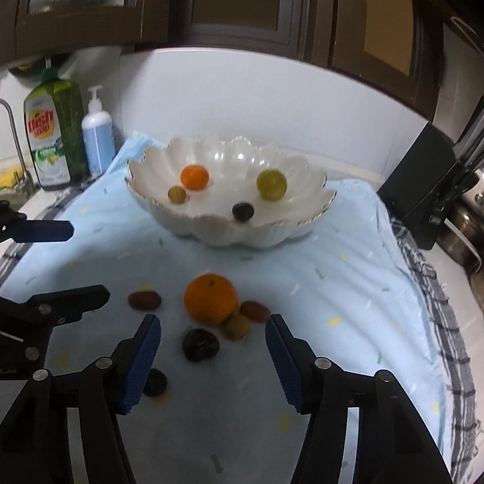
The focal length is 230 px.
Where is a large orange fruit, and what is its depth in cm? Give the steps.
Location: (210, 299)
Endpoints: (187, 312), (233, 287)
Apparent size = √((233 - 187)² + (312 - 287)²) = 52 px
Physical size ≈ 4.4 cm
Depth = focal length × physical size / apparent size = 230 × 4.4 / 52 = 19.5 cm
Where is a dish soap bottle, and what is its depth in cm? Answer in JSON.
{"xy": [96, 125], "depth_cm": 32.0}
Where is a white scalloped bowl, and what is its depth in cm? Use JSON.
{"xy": [233, 164], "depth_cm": 39.2}
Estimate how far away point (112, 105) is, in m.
0.35
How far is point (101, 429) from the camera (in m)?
0.04
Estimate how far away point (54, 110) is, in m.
0.26
